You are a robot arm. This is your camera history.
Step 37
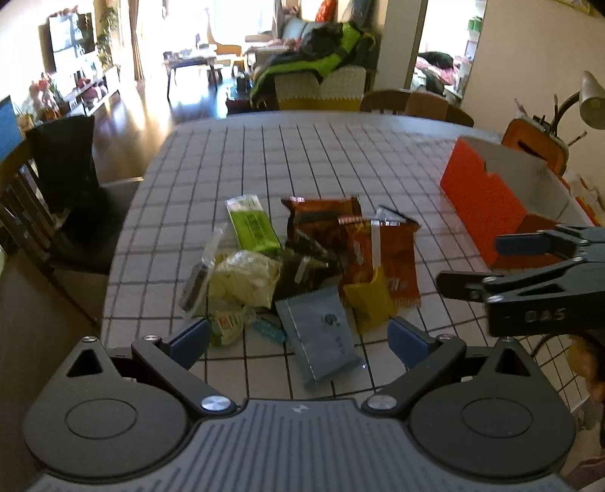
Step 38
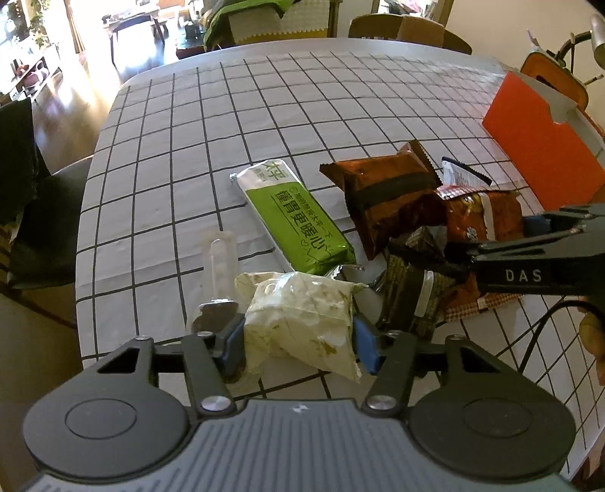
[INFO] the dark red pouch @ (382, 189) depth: 197 mm
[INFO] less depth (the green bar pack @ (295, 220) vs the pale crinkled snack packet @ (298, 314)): the pale crinkled snack packet
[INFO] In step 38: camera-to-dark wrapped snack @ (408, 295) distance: 152 mm
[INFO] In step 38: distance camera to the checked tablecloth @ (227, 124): 285 mm
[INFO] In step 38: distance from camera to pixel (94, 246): 202 mm
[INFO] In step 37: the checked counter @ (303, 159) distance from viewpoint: 491 mm
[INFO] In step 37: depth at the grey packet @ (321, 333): 248 mm
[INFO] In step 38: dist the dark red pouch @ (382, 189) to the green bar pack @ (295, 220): 67 mm
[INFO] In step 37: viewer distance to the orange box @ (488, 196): 344 mm
